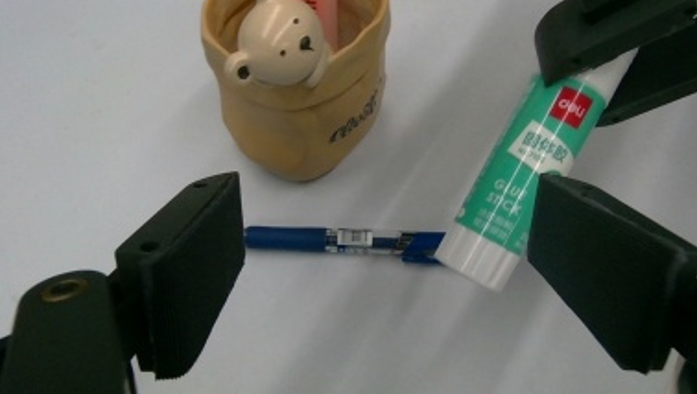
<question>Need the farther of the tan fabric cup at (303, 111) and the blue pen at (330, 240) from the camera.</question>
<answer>the blue pen</answer>
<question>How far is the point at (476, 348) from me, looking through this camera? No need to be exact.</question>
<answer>0.18 m</answer>
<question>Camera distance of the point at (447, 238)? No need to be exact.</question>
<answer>0.13 m</answer>
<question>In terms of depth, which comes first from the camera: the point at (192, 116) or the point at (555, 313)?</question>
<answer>the point at (555, 313)</answer>
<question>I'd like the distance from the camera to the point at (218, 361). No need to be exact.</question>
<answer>0.18 m</answer>
